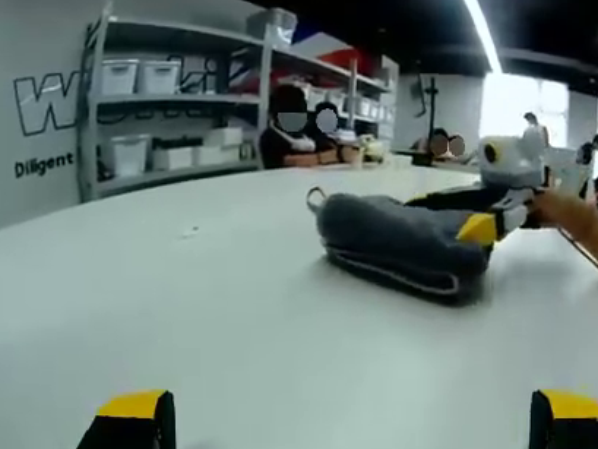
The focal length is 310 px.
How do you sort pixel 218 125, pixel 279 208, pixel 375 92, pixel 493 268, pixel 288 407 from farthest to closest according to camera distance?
pixel 375 92 > pixel 218 125 > pixel 279 208 > pixel 493 268 > pixel 288 407

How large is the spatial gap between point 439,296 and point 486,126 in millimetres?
6238

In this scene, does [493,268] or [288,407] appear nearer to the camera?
[288,407]

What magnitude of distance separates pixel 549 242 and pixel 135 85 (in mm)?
2401

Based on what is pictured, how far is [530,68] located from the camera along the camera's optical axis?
415.2 cm

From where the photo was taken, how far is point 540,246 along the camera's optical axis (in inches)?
16.08

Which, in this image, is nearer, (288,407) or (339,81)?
(288,407)

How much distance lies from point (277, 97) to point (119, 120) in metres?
1.48

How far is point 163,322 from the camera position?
0.23m

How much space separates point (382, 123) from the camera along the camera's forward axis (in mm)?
4900

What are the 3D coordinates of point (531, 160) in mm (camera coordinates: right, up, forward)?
(263, 84, 281)

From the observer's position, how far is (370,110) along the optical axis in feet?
13.75

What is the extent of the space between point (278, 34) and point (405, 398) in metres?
3.17

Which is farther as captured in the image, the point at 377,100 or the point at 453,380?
the point at 377,100

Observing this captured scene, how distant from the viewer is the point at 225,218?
0.54m

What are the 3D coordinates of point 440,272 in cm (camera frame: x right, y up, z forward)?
(12.4, -4.1, 25.1)

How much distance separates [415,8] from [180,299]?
440.9cm

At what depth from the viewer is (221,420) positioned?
13.7 centimetres

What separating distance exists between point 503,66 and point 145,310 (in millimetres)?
6646

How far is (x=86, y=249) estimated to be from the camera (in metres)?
0.40

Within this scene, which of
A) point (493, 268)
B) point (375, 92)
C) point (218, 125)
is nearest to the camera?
point (493, 268)

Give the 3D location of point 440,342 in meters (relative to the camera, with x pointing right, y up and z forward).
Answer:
(0.101, -0.085, 0.195)

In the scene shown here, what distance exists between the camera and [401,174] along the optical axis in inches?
52.38
